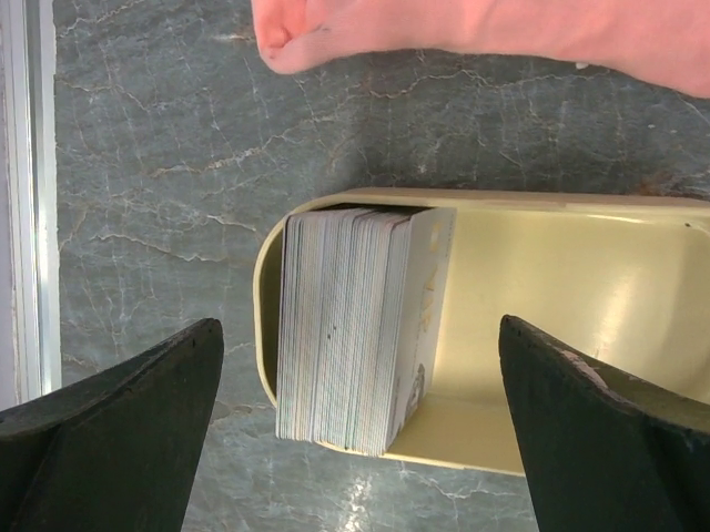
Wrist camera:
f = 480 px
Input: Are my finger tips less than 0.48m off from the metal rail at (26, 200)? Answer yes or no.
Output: yes
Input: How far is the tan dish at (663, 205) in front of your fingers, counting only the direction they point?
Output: 0.033m
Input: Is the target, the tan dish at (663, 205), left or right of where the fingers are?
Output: right
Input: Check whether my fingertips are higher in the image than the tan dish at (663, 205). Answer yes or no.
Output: no
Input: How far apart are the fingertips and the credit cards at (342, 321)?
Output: 0.011m
